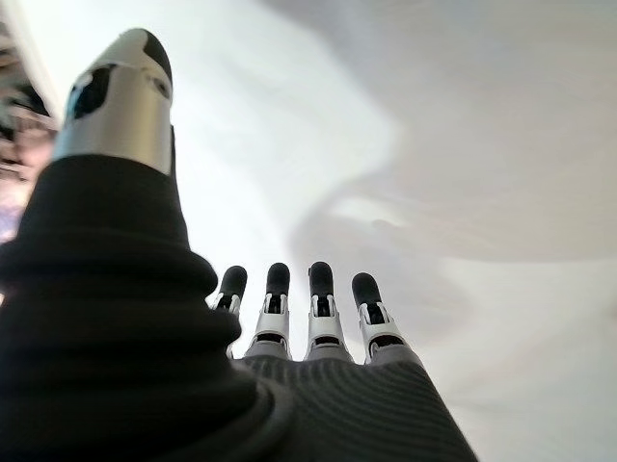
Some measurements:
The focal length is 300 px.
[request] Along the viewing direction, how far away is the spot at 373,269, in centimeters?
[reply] 34.4 cm
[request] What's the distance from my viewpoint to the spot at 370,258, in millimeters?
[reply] 338 mm
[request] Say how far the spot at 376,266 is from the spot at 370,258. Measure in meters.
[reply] 0.012 m
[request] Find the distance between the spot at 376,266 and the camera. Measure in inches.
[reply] 13.5 in
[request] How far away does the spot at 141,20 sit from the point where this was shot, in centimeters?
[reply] 33.3 cm
